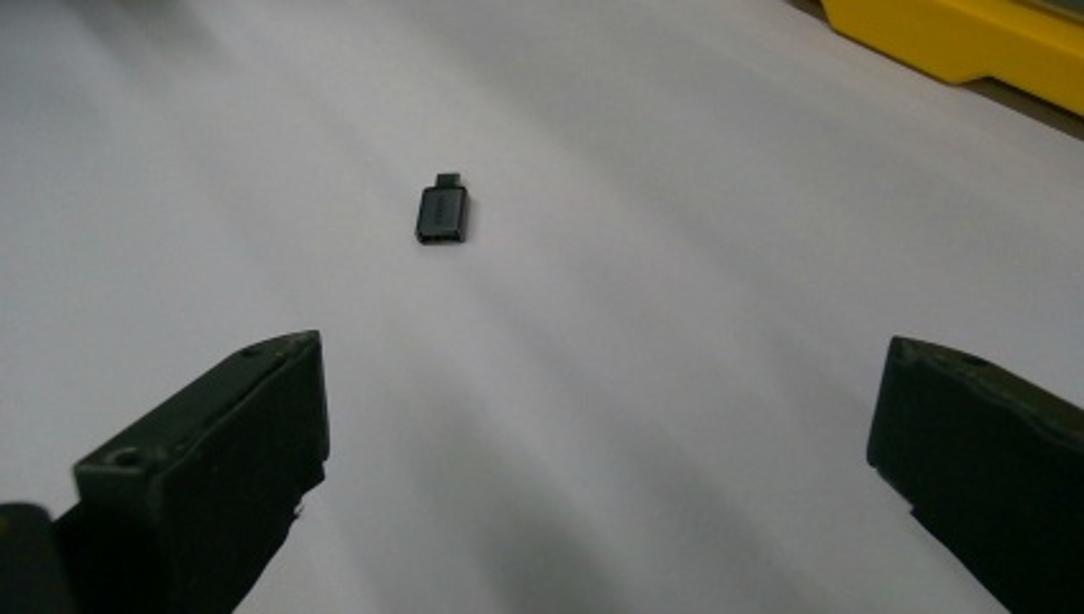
1. 0.03 metres wide hole, the small dark adapter pass or not
Answer yes or no.
yes
2. So how far away from us is the small dark adapter in this picture? No need to be exact.
0.17 metres
